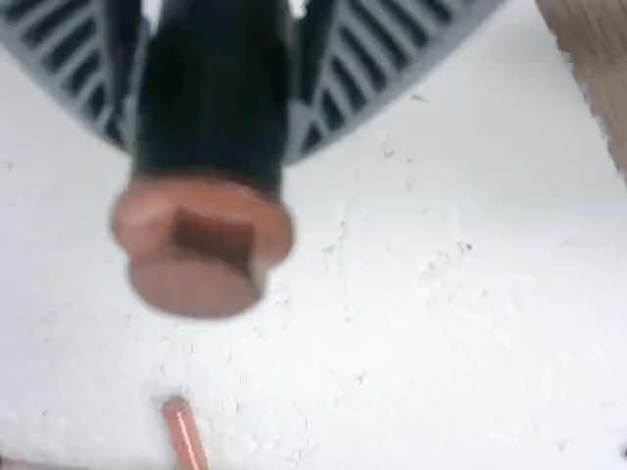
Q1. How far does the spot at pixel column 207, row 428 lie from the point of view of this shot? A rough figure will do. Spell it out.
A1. nine inches

